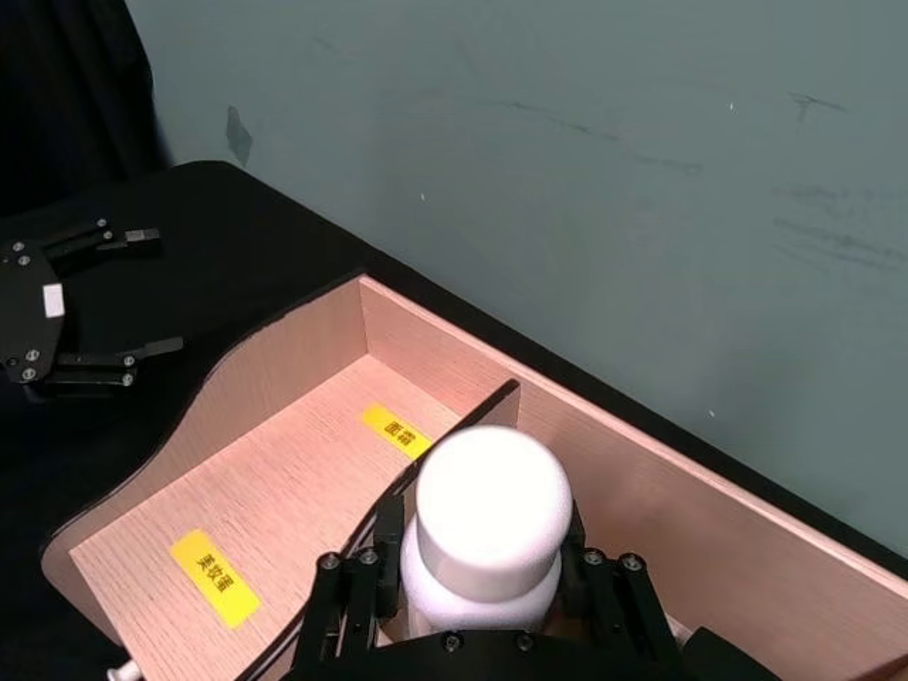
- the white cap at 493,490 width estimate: 0.033 meters
